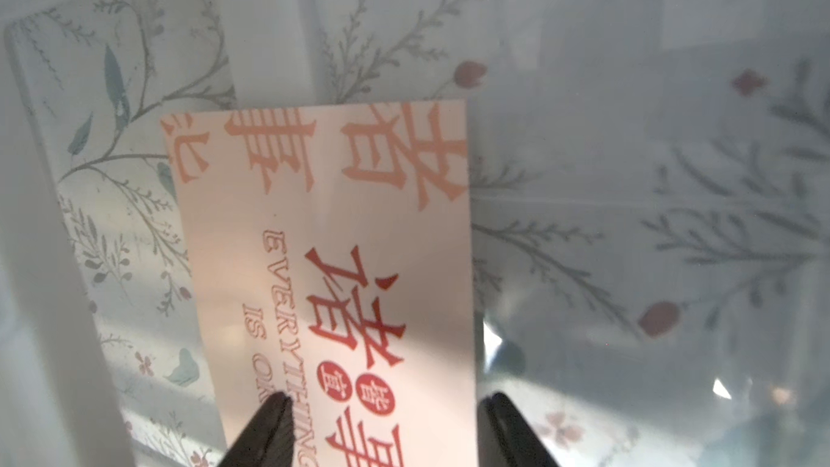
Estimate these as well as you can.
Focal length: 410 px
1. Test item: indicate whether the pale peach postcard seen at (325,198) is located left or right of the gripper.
Left.
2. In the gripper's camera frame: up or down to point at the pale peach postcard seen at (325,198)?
Up.
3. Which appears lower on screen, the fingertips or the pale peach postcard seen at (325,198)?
The fingertips.
